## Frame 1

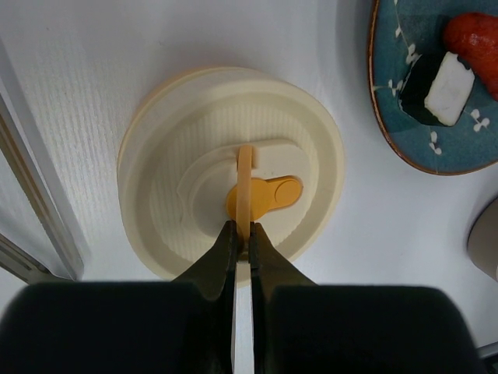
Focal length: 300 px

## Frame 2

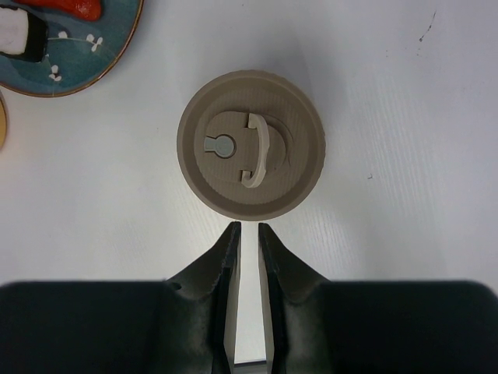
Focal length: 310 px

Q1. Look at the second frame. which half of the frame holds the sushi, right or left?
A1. left

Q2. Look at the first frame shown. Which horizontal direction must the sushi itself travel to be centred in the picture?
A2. left

